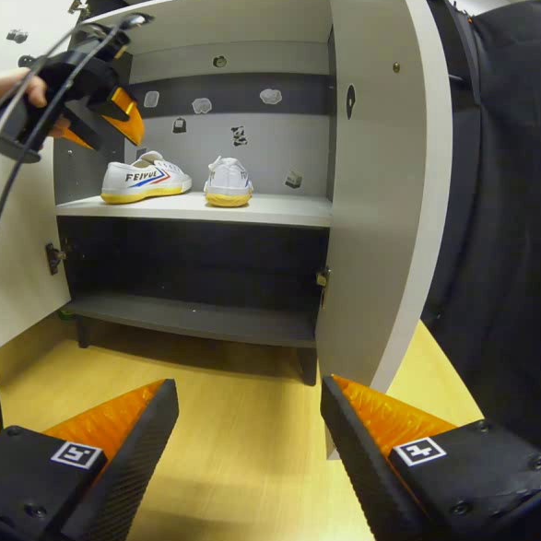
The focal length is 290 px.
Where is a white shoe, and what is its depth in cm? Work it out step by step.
Pixel: (227, 186)
Edge pixels: (207, 180), (251, 184)
Size in pixels = √((251 − 207)² + (184 − 180)²) = 44 px
Actual size ≈ 6.3 cm
Depth = focal length × actual size ÷ size in pixels = 290 × 6.3 ÷ 44 = 41.5 cm
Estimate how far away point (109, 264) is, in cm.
64.6
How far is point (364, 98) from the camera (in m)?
0.198
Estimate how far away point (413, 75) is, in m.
0.103
